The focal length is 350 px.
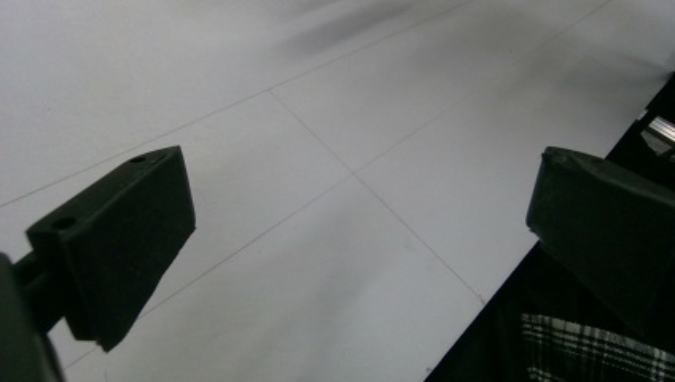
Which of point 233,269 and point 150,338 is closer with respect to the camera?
point 150,338

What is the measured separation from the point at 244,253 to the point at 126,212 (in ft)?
0.40

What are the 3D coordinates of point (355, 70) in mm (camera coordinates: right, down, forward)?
(15, -98, 281)

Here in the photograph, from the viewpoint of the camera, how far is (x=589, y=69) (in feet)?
1.11

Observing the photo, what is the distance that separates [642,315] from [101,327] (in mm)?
98

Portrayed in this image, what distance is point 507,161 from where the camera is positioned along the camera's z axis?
0.25 metres

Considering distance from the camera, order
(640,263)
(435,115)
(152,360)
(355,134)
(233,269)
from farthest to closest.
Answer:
(435,115)
(355,134)
(233,269)
(152,360)
(640,263)

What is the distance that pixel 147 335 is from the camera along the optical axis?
155 millimetres

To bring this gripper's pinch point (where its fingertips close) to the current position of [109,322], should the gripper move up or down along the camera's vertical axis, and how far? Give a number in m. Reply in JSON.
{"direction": "down", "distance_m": 0.029}

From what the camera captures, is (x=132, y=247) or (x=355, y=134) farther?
(x=355, y=134)

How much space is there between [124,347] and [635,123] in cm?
41.9

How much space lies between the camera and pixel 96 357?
14.7 centimetres

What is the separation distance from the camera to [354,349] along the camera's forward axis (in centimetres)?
16.7

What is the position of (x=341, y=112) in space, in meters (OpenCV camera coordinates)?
(0.003, -0.058, 0.253)

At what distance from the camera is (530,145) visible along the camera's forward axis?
0.27m

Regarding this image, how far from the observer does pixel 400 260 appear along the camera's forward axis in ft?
0.65

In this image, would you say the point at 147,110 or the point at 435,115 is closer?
the point at 147,110

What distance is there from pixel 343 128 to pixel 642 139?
294 mm

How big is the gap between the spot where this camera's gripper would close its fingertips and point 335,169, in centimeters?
11.6

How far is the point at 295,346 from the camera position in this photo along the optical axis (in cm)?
16.3

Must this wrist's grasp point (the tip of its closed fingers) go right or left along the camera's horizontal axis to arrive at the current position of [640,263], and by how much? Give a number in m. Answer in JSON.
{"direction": "right", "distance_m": 0.051}

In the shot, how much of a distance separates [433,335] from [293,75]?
0.20m

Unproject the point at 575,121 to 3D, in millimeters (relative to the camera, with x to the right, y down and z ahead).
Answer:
(202, -59, 291)

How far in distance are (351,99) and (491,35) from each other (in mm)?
186

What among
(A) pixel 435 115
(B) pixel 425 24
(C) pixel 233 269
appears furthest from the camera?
(B) pixel 425 24

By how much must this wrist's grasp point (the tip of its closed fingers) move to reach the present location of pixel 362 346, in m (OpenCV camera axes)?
(0.007, 0.080, 0.060)

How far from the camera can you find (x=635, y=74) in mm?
348
